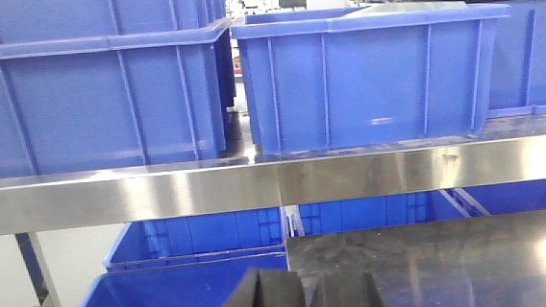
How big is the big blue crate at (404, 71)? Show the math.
True size ≈ 32.1 cm
Edge pixels: (245, 85), (491, 64)
Apparent size = √((491 - 245)² + (85 - 64)²) = 247 px
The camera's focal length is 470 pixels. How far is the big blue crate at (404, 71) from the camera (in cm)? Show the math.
Depth = focal length × true size / apparent size = 470 × 32.1 / 247 = 61.1 cm
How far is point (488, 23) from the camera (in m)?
0.600
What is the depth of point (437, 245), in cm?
56.8
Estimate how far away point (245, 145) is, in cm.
67.1
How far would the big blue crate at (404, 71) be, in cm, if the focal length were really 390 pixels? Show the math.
Depth = focal length × true size / apparent size = 390 × 32.1 / 247 = 50.7 cm
